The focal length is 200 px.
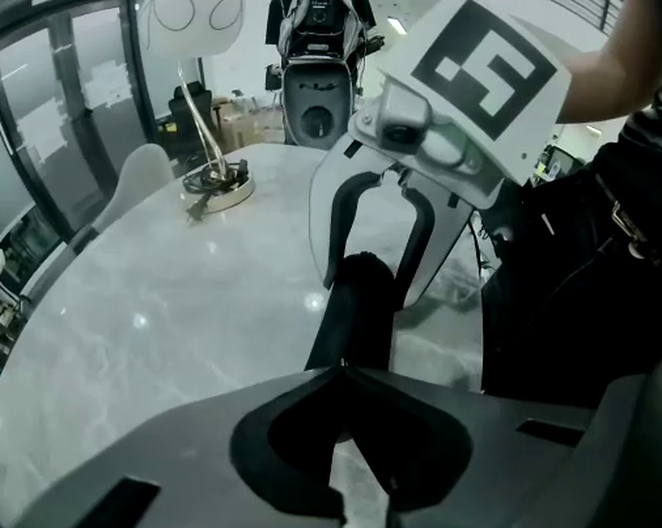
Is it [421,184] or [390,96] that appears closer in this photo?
[390,96]

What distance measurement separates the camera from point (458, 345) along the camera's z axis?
0.18 metres

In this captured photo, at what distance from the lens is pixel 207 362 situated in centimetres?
16.0

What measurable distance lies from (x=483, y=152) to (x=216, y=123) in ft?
9.04

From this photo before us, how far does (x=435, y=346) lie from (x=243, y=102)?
3.37 meters

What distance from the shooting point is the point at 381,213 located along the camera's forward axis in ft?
1.06

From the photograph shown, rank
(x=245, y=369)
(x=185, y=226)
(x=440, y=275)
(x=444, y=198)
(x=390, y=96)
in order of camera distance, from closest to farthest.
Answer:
1. (x=390, y=96)
2. (x=444, y=198)
3. (x=245, y=369)
4. (x=440, y=275)
5. (x=185, y=226)

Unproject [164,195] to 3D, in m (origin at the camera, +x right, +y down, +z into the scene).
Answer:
(-0.369, -0.154, 0.357)

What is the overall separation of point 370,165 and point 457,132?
2.11 inches

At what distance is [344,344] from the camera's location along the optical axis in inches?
5.16

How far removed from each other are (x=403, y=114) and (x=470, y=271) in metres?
0.25

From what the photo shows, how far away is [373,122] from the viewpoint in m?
0.10

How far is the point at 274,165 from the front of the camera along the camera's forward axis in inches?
17.26

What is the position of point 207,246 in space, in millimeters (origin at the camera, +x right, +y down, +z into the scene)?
(-176, -26, 258)

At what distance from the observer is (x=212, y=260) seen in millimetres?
241

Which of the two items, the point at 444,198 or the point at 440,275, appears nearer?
the point at 444,198

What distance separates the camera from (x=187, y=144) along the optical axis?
1.77 meters

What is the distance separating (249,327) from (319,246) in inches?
4.52

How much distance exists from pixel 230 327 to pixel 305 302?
8.2cm

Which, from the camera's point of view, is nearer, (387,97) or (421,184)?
(387,97)

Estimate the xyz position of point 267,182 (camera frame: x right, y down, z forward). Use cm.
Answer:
(-12.9, -16.6, 37.8)

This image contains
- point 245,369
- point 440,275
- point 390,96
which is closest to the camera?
point 390,96

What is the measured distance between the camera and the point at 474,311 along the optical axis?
204 millimetres
